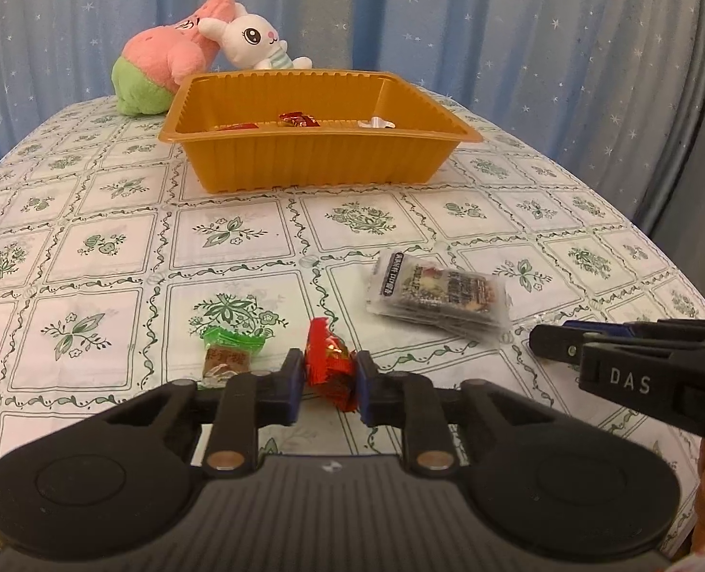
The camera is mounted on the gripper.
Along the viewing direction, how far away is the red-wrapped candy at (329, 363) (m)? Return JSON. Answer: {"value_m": 0.135}
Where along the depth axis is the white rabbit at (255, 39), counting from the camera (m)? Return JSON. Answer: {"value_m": 0.419}
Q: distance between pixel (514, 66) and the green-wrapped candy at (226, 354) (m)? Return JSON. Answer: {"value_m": 0.964}
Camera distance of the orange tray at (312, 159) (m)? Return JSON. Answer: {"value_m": 0.276}
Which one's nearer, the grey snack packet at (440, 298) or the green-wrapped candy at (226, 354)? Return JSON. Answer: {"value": "green-wrapped candy"}
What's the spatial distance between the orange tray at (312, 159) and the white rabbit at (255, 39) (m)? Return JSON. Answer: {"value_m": 0.312}
